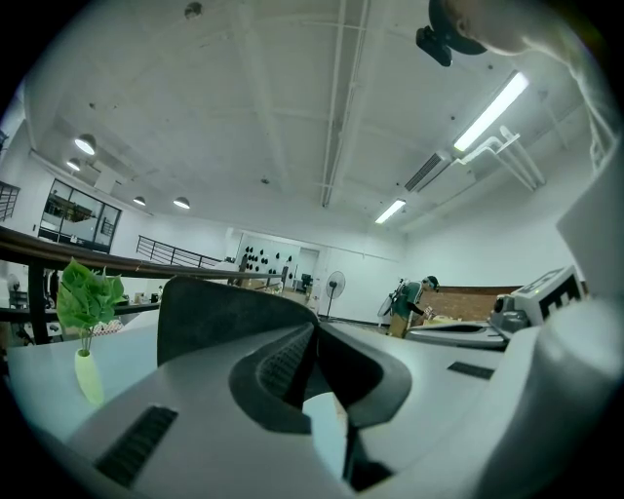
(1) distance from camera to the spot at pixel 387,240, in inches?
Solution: 172.2 in.
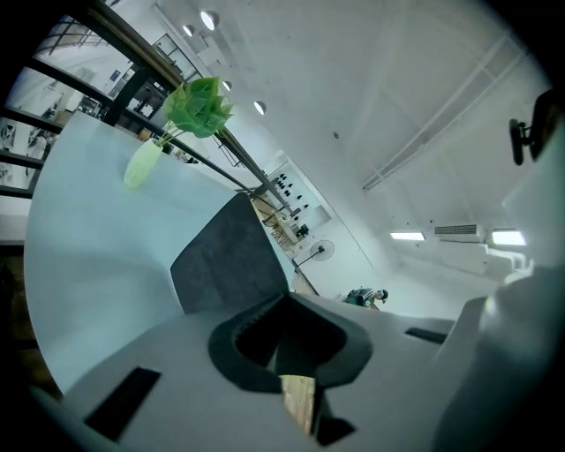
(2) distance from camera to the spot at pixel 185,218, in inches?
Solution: 13.7 in.
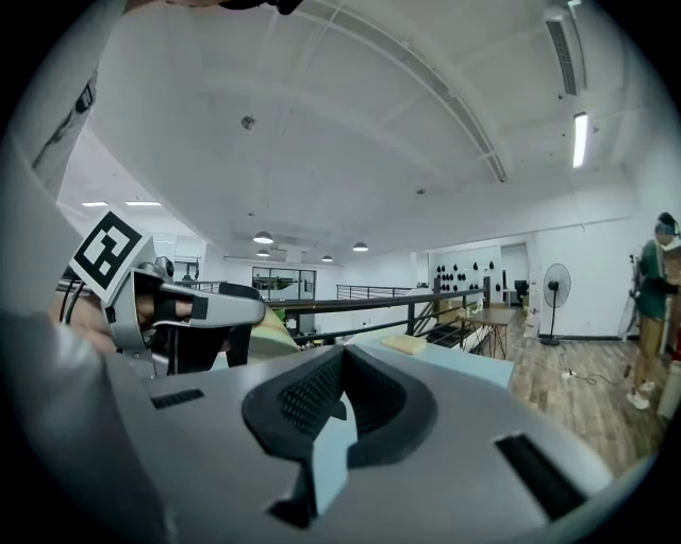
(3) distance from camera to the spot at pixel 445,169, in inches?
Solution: 108.8 in.
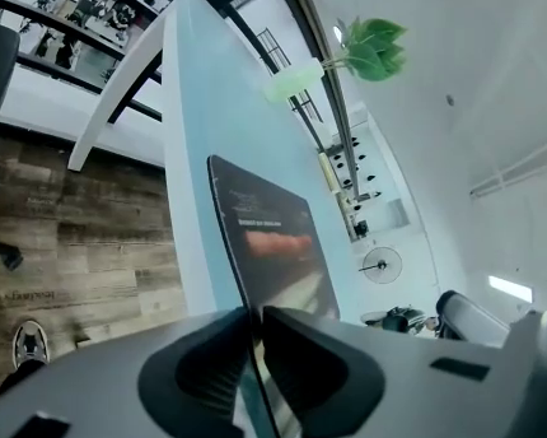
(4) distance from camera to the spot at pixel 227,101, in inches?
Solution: 7.8 in.
